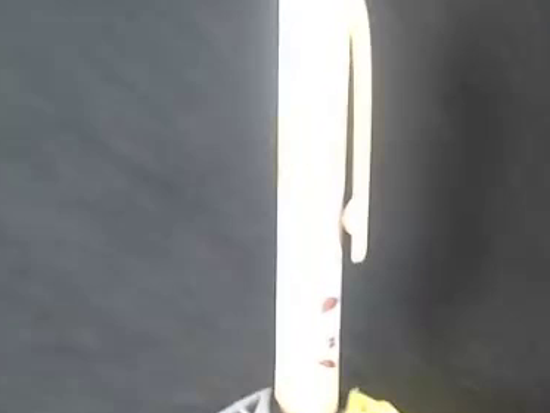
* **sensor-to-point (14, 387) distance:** 16 centimetres
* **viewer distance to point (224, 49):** 15 centimetres
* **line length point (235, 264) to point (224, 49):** 5 centimetres
